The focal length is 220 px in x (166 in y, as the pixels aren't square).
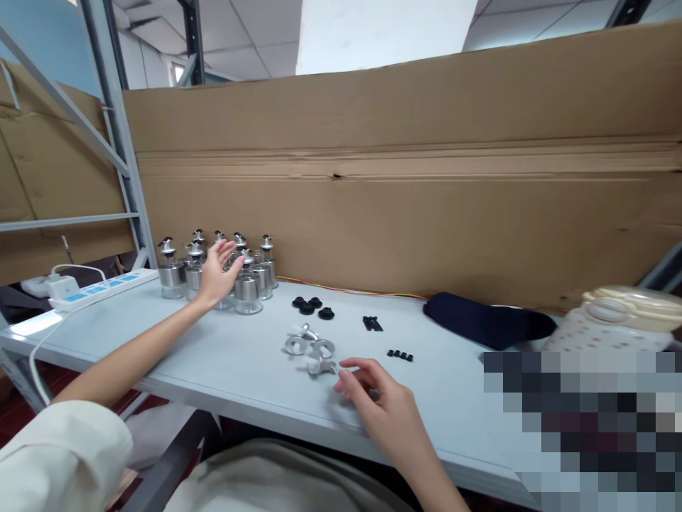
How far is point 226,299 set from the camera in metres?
0.470

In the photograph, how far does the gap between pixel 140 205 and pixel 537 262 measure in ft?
3.123

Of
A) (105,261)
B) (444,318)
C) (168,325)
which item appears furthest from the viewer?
(105,261)

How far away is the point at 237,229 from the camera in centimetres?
59.6

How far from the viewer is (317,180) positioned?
51.6 cm

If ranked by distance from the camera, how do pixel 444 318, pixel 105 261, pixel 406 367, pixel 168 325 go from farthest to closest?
pixel 105 261 > pixel 444 318 > pixel 406 367 > pixel 168 325

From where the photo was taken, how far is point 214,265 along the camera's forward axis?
0.318 metres

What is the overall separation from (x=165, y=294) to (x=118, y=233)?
307 millimetres

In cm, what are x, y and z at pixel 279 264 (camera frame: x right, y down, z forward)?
(-17.3, 3.2, 61.0)

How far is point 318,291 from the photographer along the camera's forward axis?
1.885ft

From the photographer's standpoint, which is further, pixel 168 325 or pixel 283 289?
pixel 283 289

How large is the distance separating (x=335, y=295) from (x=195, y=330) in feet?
1.068

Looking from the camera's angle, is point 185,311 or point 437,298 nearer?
point 185,311

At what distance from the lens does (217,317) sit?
0.407m

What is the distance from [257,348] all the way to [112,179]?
667 mm

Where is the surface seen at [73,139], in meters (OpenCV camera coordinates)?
(-0.572, -0.342, 0.341)

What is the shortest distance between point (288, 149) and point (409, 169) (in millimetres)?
263

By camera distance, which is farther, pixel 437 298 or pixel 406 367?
pixel 437 298

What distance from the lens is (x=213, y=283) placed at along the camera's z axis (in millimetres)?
309

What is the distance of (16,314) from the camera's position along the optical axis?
907 millimetres

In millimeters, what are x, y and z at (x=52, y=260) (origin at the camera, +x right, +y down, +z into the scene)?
(-644, 14, 343)

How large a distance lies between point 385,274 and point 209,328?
0.434m

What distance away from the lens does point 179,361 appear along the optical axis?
0.938 ft
